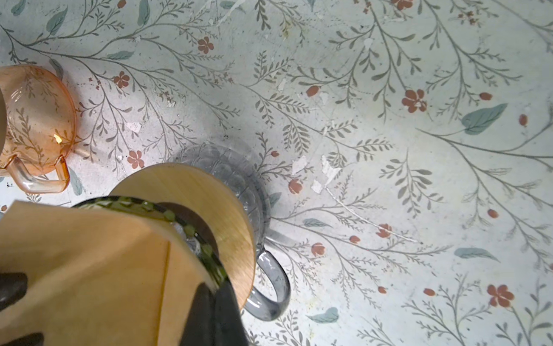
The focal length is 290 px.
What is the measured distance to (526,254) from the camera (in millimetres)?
282

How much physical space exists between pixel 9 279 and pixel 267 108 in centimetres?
20.6

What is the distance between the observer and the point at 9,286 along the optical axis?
9.5 cm

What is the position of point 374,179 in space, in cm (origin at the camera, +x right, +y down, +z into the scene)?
(7.9, 0.3, 26.8)

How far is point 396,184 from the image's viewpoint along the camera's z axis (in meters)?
0.270

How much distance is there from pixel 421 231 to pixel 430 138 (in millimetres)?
74

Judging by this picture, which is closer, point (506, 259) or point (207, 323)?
point (207, 323)

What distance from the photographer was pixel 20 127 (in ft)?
0.818

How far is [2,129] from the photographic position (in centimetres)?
16.4

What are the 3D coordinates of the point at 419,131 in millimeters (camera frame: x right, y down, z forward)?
(113, -34, 261)

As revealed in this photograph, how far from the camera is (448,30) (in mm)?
245

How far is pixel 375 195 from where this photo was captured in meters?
0.271

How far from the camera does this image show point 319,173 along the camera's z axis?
26.7 centimetres

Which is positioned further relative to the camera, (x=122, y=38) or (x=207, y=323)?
(x=122, y=38)

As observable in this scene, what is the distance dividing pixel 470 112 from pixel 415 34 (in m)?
0.071

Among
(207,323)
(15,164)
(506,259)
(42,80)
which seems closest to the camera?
(207,323)

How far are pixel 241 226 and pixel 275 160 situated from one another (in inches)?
4.31
